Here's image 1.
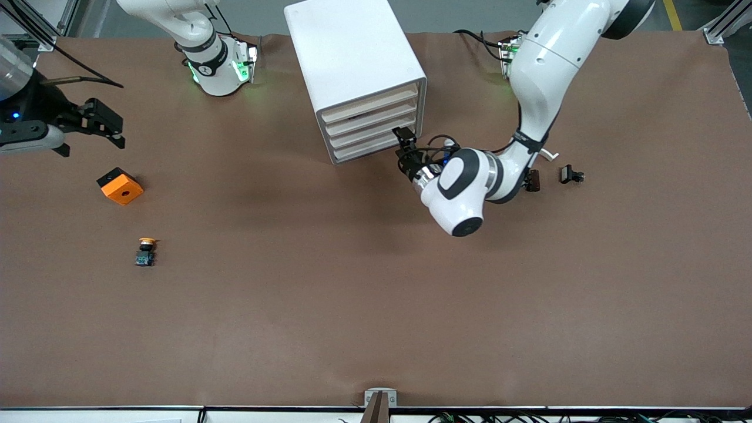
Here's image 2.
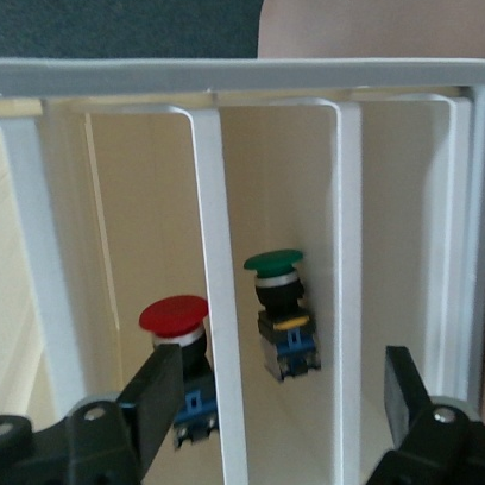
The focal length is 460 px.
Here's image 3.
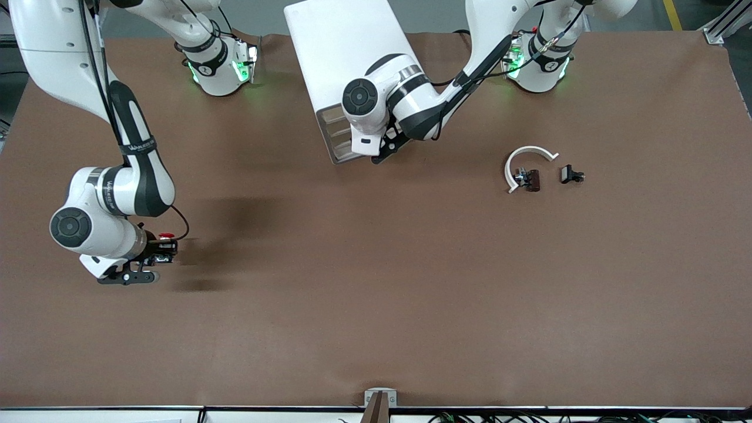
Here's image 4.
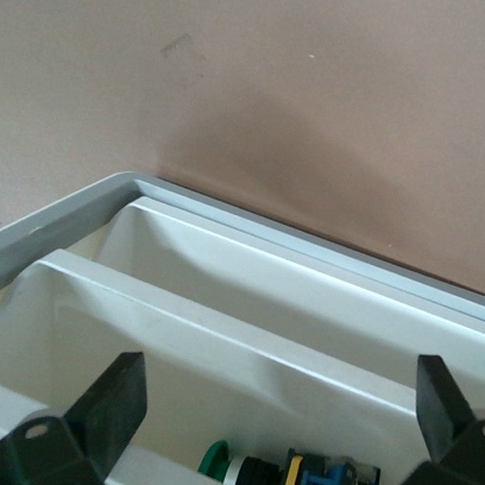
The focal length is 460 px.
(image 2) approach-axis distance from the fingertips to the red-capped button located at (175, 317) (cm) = 10
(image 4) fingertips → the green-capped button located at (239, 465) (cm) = 7
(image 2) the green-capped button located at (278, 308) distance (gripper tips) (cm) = 13
